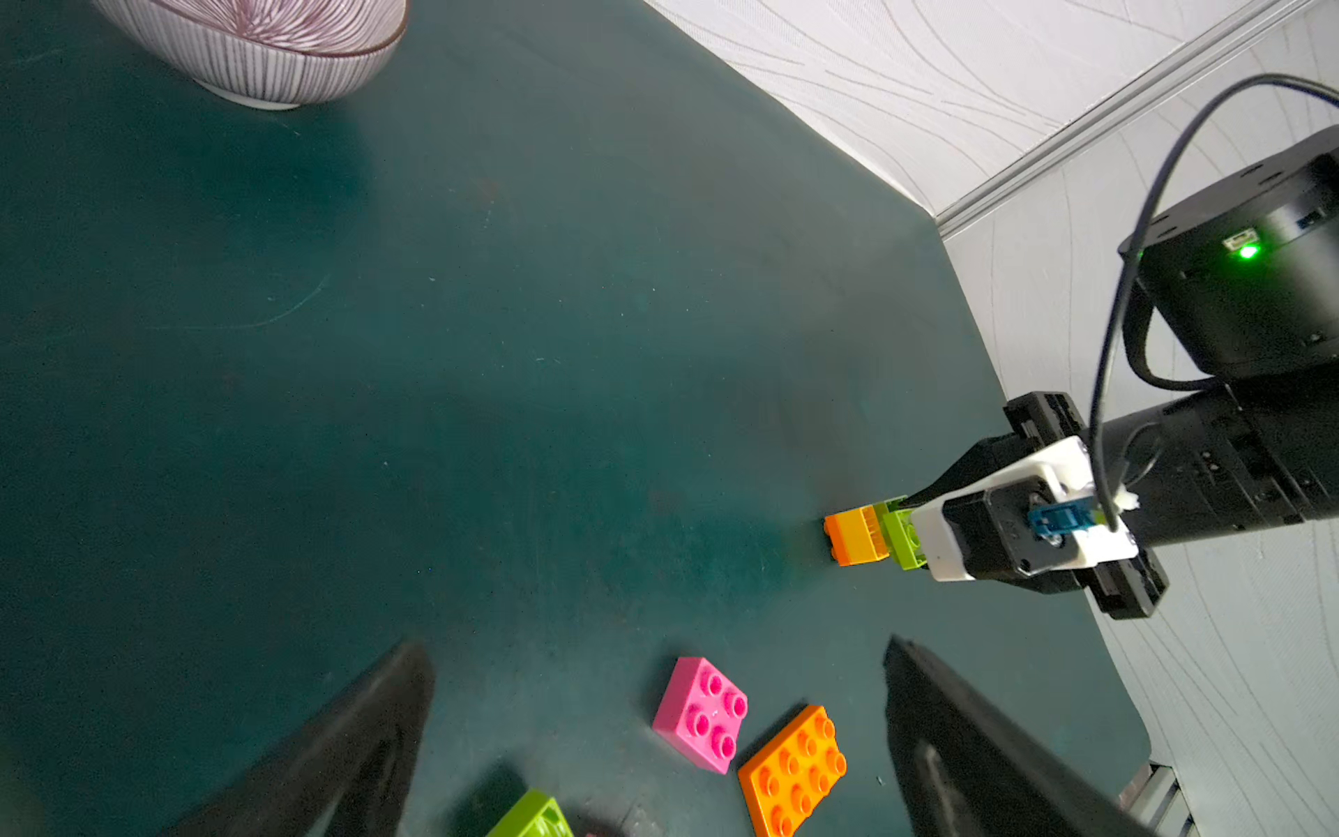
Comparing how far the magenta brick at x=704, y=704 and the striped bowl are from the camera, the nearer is the striped bowl.
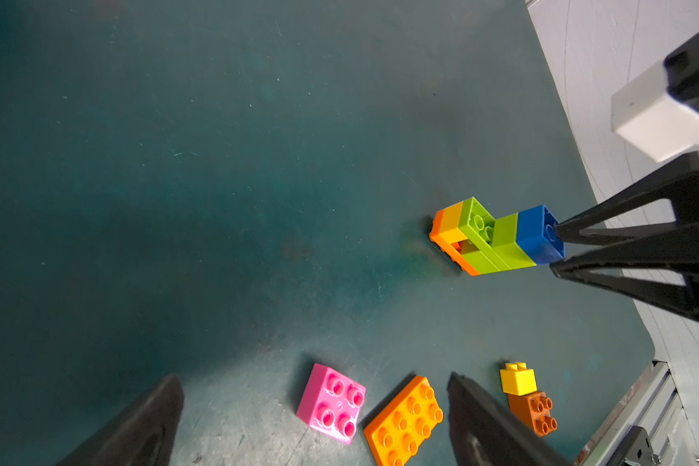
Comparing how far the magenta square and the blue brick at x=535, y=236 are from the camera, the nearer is the magenta square.
